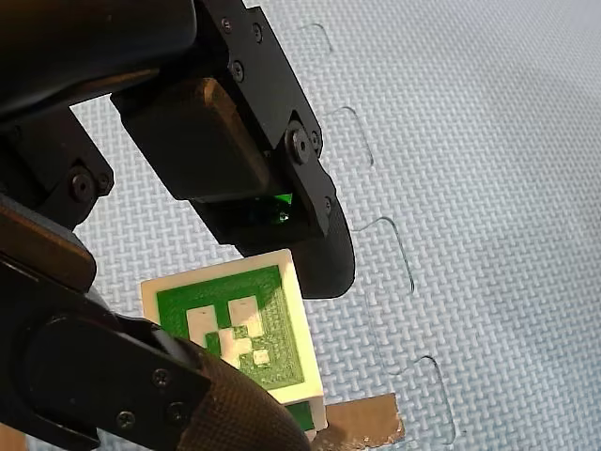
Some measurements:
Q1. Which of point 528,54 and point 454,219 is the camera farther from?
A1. point 528,54

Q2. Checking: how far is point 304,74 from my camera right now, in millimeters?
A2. 291 mm

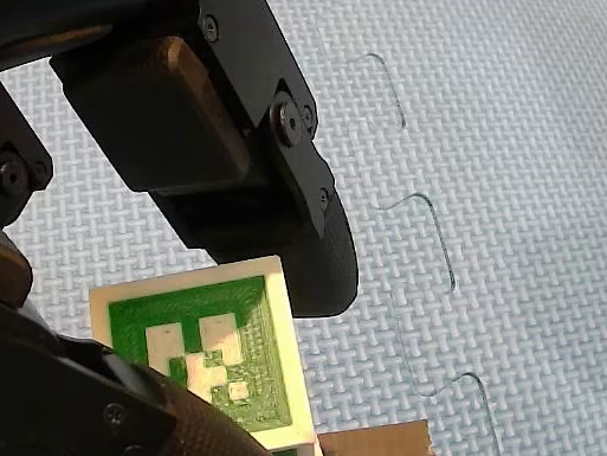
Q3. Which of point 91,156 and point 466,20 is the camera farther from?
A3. point 466,20

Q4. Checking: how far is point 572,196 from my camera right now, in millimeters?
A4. 274 mm

